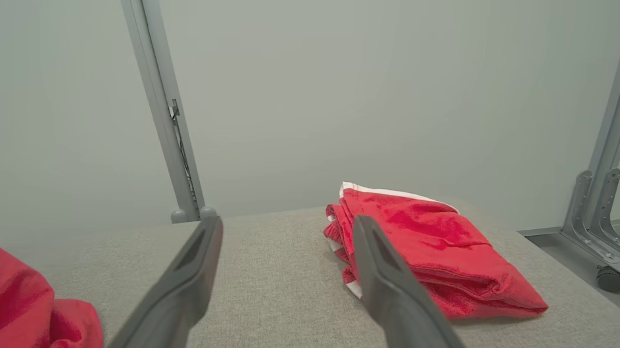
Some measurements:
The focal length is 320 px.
[request] Which is nearer to us in this shot, point (210,123) or point (560,261)? Tell me briefly.
[reply] Point (210,123), I think.
[request] Distance from camera: which is greater, point (137,137) or point (507,213)? Tell me briefly.
[reply] The more distant is point (507,213).
[request] Is point (297,341) more remote from the camera than point (175,194)? Answer yes or no.
[reply] no
[request] how far apart point (175,194) and point (137,137)
A rough figure will do. Tell me briefly.
[reply] Estimated: 0.16 m.
[request] camera to point (175,180) distance pls
A rough figure will do. Tell me briefly.
[reply] 0.75 m.
[request] Judging from the image, how far is point (210,123) from point (560,261)? A rough figure will do. Tell me briefly.
[reply] approx 0.96 m
